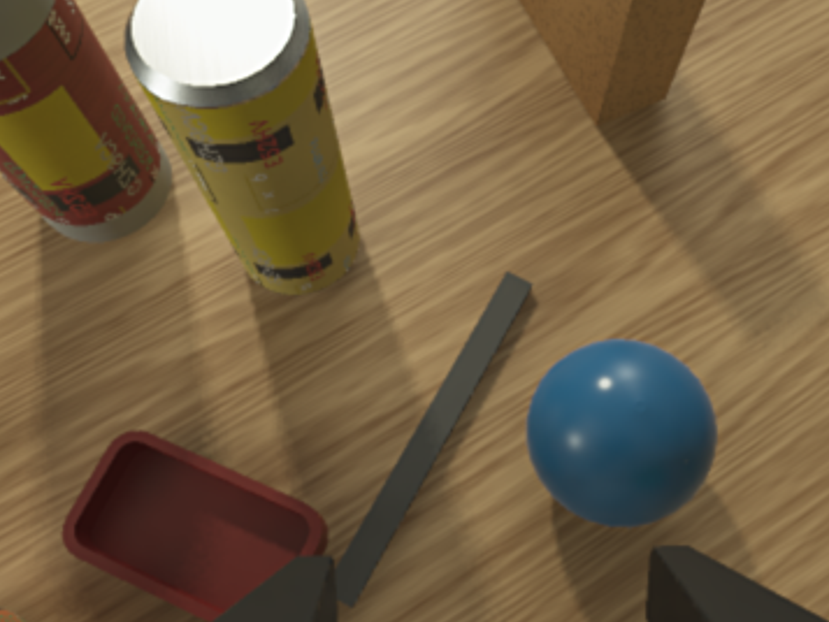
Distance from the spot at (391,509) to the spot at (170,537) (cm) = 8.5
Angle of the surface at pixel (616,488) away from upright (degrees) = 40
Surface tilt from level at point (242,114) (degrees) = 89
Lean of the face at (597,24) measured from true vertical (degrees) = 0
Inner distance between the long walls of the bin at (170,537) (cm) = 4.2
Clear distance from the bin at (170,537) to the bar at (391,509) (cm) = 0.7
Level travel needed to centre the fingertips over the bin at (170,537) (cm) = 10.5
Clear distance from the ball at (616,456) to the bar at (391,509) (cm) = 3.0
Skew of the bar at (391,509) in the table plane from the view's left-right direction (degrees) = 60
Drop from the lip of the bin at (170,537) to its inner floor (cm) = 1.4
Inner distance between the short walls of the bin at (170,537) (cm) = 8.1
